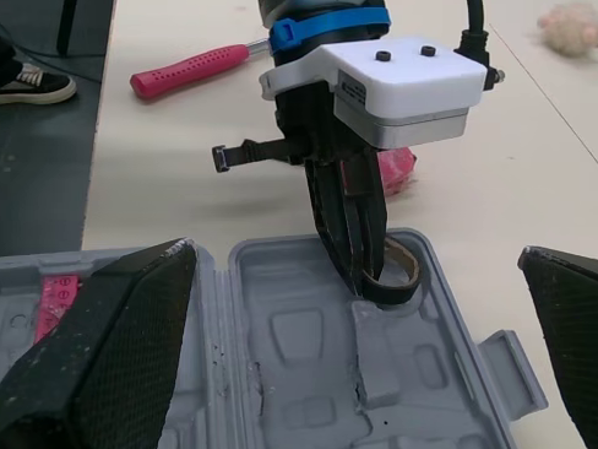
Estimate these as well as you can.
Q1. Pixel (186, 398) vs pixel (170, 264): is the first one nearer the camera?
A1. Nope

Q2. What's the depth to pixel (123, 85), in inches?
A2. 15.2

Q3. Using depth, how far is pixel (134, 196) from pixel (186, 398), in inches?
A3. 5.6

